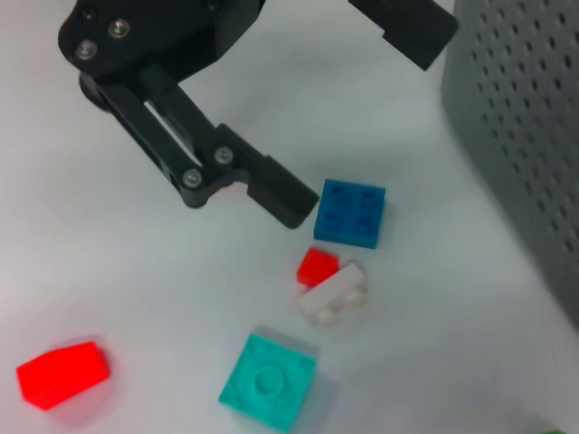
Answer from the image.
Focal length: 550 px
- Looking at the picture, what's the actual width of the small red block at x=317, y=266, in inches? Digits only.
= 0.6
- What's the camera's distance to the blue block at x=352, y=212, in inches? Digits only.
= 10.6
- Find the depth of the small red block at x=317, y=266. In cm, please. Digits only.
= 25.4
